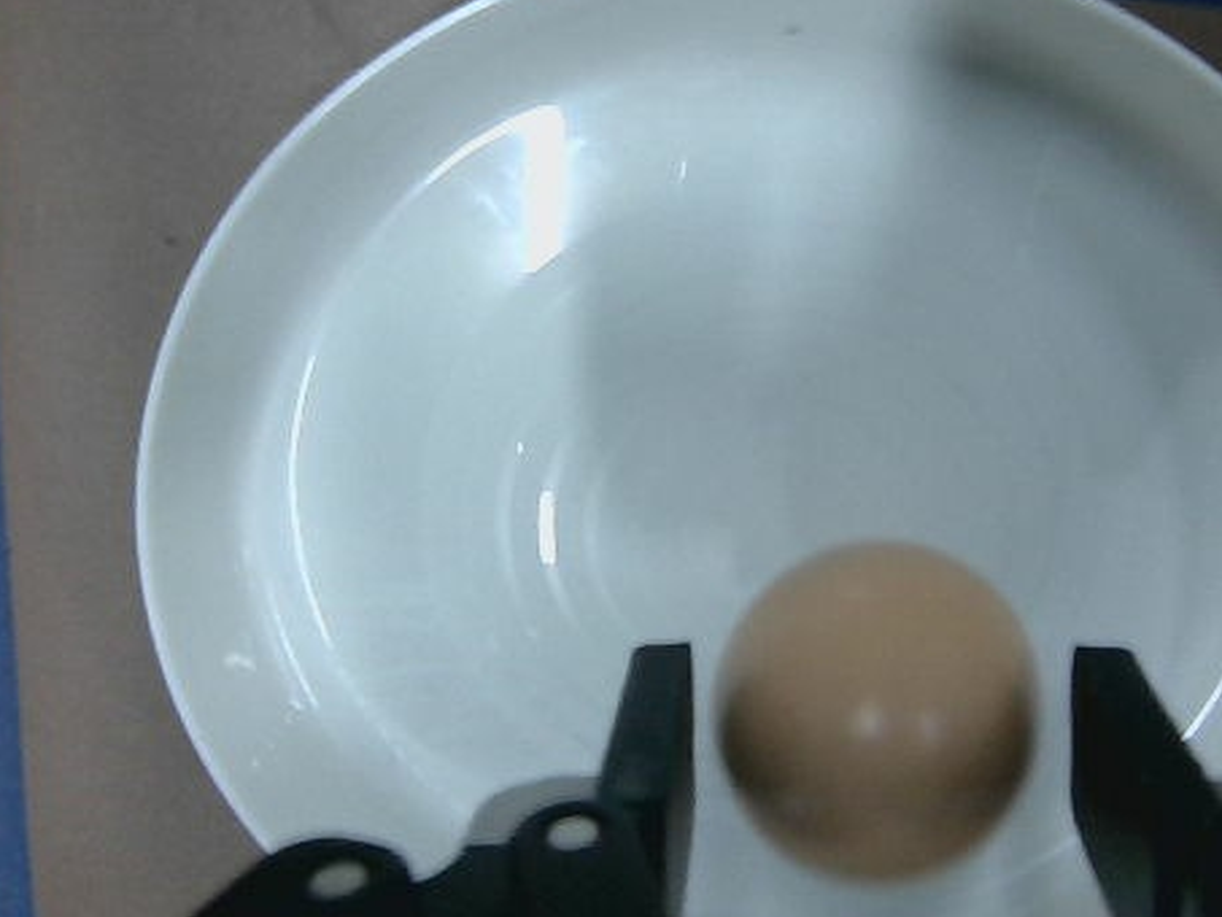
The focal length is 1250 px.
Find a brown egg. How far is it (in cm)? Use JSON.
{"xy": [875, 683], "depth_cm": 13.5}
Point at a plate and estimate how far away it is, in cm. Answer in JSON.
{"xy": [718, 257], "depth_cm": 18.0}
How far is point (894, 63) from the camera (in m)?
0.17
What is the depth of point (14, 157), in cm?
18.0
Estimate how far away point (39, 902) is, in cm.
22.4
